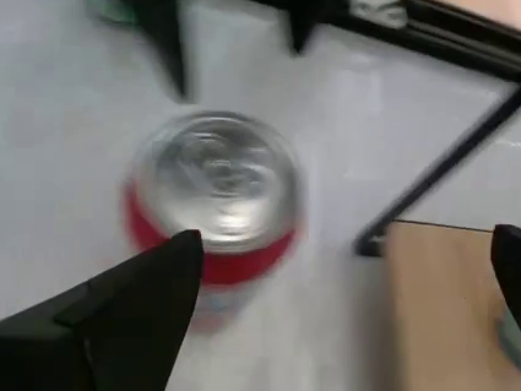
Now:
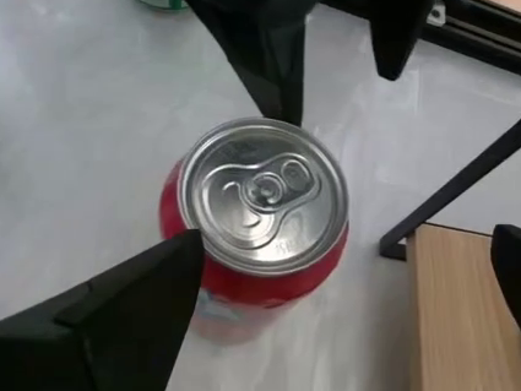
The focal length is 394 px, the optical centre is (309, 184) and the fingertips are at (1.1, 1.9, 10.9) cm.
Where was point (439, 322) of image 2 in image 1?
[418, 315]
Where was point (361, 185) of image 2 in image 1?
[329, 184]
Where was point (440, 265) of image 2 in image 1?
[415, 259]
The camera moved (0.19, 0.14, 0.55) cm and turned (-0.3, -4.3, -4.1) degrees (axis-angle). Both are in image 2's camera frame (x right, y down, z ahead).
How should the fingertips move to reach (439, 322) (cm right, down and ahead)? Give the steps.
Same point in image 1: (418, 315)
Lens distortion: small
Without the rotation = (418, 315) rotated by (0.3, 4.3, 4.1) degrees = (440, 324)
Parallax in y = 324 - 322 = 2 px, too small to triangulate
Estimated depth ~ 19.7 cm
Right of the camera = (x - centre x) * depth / focal length = (439 - 309) * 19.7 / 394 = 6.5 cm
Down from the camera = (y - centre y) * depth / focal length = (322 - 184) * 19.7 / 394 = 6.9 cm
Offset = (right, down, depth) - fingertips = (6.5, 6.9, 19.7) - (1.1, 1.9, 10.9) = (5.4, 5.0, 8.8) cm
Between the fingers? no
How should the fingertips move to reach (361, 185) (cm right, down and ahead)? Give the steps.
Same point in image 1: (329, 184)
Lens distortion: small
Without the rotation = (329, 184) rotated by (0.3, 4.3, 4.1) degrees = (359, 184)
Parallax in x = 359 - 361 = -2 px, too small to triangulate
Estimated depth ~ 27.9 cm
Right of the camera = (x - centre x) * depth / focal length = (361 - 309) * 27.9 / 394 = 3.7 cm
Down from the camera = (y - centre y) * depth / focal length = (185 - 184) * 27.9 / 394 = 0.1 cm
Offset = (right, down, depth) - fingertips = (3.7, 0.1, 27.9) - (1.1, 1.9, 10.9) = (2.6, -1.8, 17.0) cm
Between the fingers? no
